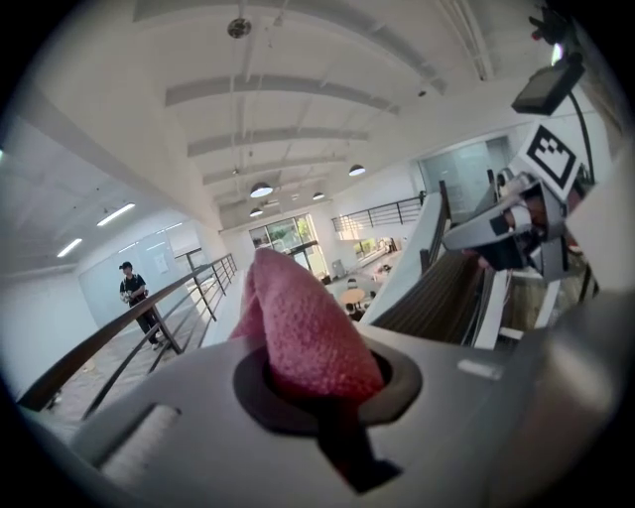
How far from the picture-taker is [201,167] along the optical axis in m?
3.112

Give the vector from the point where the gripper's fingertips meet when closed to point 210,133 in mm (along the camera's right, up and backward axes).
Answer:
(-2266, 2452, -2155)

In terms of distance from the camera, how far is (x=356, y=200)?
21.571 feet

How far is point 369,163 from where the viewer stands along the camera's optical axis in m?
4.961

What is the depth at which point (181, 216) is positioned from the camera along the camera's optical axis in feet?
11.094

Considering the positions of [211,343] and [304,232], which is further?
[304,232]

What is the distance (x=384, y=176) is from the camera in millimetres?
4967

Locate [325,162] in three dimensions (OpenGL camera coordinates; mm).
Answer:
(296, 3335, -5374)

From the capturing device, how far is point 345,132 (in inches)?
159.58

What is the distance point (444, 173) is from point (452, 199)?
1.031 m

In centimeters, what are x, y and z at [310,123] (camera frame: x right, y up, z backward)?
(-21.8, 325.6, -325.5)

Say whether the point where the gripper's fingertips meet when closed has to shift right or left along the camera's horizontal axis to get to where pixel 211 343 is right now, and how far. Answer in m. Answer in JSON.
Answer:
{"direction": "left", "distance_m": 1.307}

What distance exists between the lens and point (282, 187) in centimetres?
637.7

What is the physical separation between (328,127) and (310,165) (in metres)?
1.695

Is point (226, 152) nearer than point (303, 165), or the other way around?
point (226, 152)

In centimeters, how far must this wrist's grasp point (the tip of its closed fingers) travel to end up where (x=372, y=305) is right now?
253.6

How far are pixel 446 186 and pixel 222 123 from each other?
700.5 centimetres

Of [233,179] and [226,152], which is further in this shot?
[233,179]

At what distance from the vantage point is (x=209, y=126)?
6.798ft

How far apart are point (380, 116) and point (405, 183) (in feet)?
7.539

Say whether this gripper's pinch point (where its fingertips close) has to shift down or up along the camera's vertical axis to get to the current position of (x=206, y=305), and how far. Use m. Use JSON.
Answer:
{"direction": "down", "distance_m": 0.836}

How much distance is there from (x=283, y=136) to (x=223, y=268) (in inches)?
162.36

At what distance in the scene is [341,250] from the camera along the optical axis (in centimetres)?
889.3

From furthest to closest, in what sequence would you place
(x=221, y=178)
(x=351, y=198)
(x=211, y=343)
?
(x=351, y=198) > (x=221, y=178) > (x=211, y=343)

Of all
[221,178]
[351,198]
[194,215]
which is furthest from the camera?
[351,198]

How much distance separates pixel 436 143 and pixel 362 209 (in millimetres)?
3905

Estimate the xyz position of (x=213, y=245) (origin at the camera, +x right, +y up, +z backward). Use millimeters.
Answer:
(-3440, 58, -4334)
